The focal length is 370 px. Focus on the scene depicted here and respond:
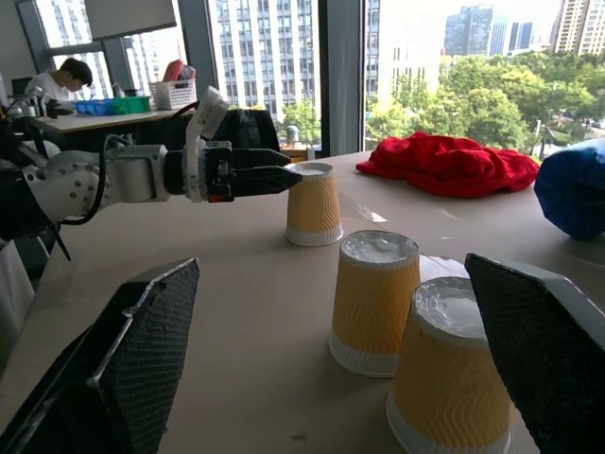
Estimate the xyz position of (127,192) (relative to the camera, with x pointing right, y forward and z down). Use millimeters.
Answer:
(-172, 379, -39)

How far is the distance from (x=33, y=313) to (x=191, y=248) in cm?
17.2

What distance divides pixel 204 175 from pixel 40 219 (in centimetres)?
15.8

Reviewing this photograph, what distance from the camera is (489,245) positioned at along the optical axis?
0.414m

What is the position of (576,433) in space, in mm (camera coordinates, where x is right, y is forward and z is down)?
(47, 64, 34)

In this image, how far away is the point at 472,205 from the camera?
1.743ft

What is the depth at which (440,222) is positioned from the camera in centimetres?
48.3

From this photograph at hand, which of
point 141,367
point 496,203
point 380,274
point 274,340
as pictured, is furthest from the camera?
point 496,203

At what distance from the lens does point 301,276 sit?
0.382 m

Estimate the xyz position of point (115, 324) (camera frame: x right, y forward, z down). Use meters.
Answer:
(-0.032, 0.065, 0.016)

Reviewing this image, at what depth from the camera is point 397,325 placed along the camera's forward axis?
0.246 m

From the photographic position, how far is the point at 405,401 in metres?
0.207

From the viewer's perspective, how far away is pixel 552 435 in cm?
6.9

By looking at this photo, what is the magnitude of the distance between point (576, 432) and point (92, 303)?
0.402m

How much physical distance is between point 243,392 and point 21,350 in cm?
20.9

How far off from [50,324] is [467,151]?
56.8 cm

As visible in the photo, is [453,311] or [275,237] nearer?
[453,311]

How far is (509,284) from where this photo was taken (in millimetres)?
82

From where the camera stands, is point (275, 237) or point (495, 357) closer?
point (495, 357)

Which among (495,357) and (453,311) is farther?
(453,311)

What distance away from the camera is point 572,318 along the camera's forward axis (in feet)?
0.212

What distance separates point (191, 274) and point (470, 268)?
73 mm

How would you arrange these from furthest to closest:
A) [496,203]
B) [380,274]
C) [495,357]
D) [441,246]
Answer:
[496,203] → [441,246] → [380,274] → [495,357]
